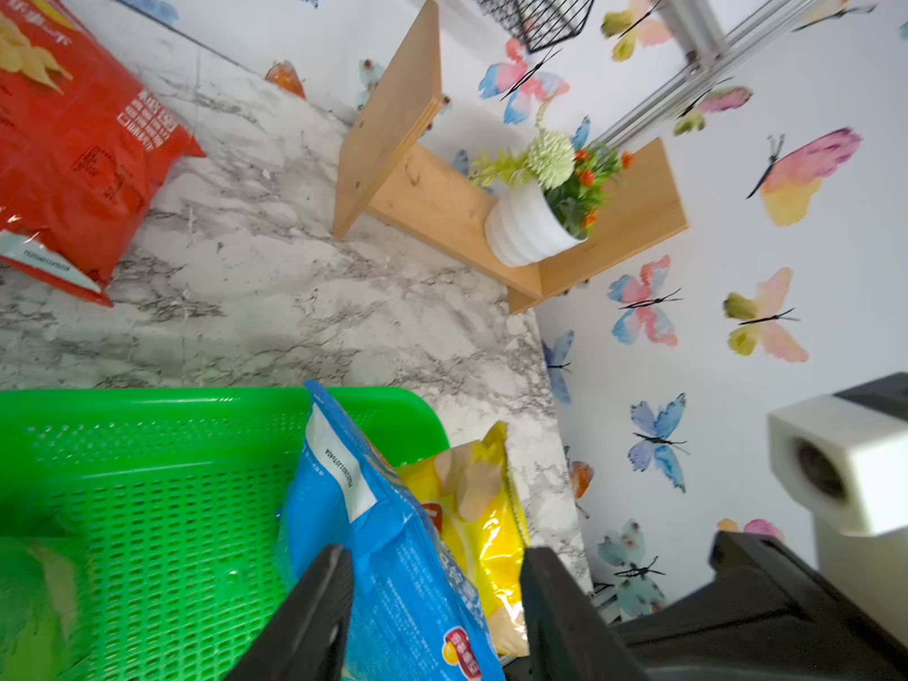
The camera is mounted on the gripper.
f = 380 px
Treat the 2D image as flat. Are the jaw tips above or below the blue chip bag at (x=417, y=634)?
above

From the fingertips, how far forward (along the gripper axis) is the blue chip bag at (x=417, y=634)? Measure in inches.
1

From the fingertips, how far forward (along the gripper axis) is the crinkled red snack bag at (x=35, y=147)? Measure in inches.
9

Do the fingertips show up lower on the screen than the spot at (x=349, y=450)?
yes

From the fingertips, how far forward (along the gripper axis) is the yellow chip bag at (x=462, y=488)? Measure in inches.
6

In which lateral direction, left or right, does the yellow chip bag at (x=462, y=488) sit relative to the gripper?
right

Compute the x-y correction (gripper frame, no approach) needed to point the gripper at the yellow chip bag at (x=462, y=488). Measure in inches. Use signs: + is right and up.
[1, -5]

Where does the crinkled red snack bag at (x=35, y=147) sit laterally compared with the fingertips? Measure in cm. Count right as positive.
-28

